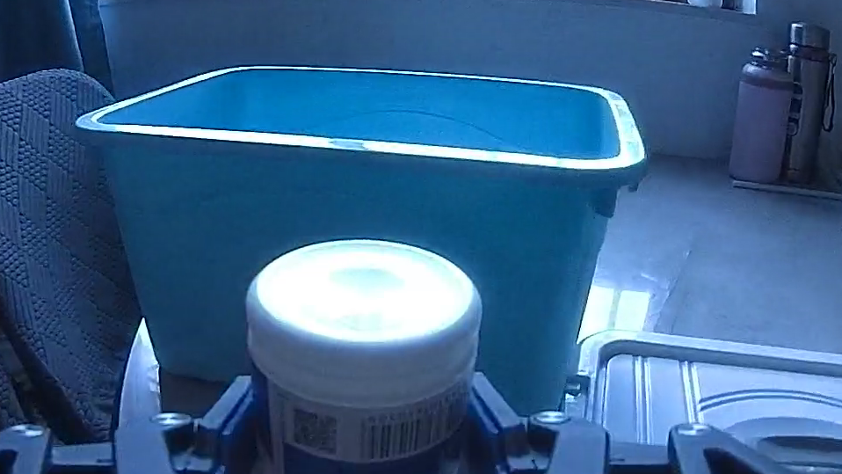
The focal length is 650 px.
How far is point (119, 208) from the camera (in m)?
0.366
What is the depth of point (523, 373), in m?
0.337
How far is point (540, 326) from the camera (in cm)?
32.2
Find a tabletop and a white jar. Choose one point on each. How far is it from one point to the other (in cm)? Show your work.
Tabletop: pixel (722, 243), depth: about 64.3 cm
White jar: pixel (364, 392), depth: about 9.5 cm
Offset in the image plane: about 39.1 cm
Depth offset = 64.3 - 9.5 = 54.8 cm
Distance = sqrt(offset in the image plane^2 + depth offset^2) = sqrt(39.1^2 + 54.8^2) = 67.3 cm
